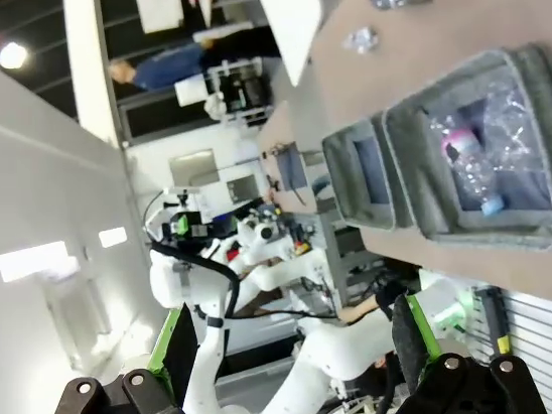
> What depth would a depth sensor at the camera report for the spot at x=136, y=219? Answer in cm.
556
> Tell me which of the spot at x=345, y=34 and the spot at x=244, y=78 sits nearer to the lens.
spot at x=345, y=34
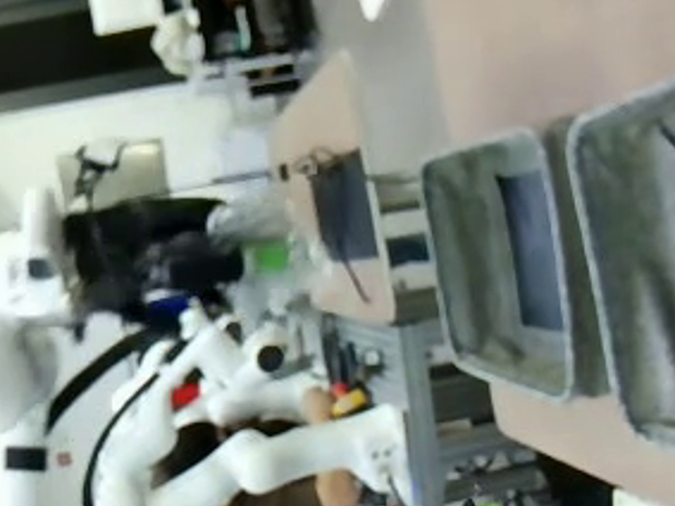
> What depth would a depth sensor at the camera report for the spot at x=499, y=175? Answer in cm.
90
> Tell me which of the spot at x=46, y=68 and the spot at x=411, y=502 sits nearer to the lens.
spot at x=411, y=502
